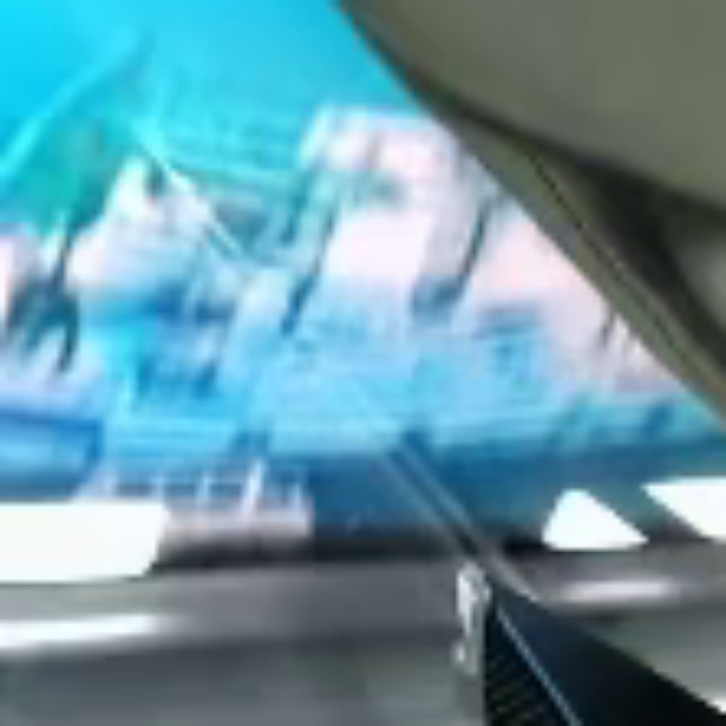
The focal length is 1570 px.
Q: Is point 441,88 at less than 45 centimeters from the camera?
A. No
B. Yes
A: B
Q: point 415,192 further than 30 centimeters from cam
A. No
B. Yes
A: A
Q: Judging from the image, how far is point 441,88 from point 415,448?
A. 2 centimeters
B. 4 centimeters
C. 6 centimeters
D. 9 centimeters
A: C
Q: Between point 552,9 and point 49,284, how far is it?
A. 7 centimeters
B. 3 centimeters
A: A
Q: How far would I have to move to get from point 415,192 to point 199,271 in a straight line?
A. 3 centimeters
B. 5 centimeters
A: A
